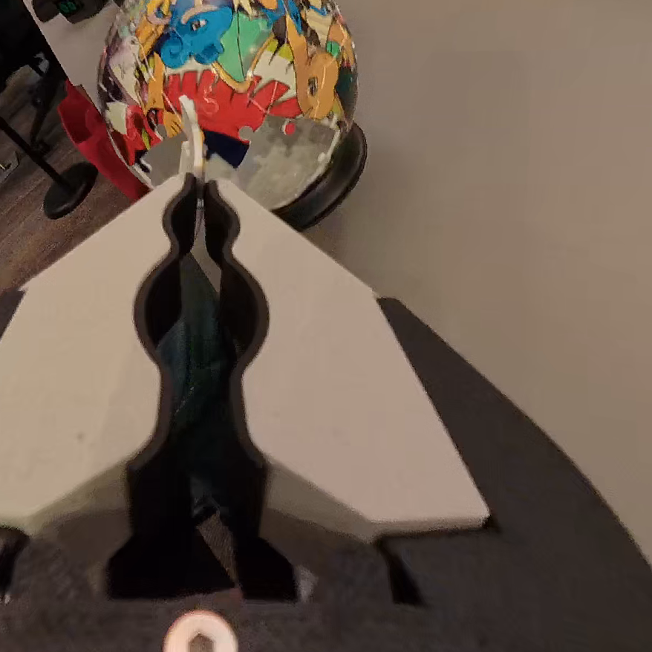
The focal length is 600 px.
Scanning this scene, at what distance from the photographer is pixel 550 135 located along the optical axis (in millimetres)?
274

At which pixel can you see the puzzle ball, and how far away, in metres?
(226, 68), 0.225 metres

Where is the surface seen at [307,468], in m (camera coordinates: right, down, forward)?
(-0.003, 0.016, 0.073)

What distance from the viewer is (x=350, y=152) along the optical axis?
31.8 cm

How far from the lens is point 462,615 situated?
6.4 cm

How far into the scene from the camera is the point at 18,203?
7.261ft

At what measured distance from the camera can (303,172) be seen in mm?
280

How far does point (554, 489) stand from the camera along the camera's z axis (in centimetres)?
7.7

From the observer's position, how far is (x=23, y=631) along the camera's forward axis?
0.051 meters

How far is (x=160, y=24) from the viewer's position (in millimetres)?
225

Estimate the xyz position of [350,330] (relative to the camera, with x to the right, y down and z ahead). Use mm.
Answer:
(3, 0, 93)
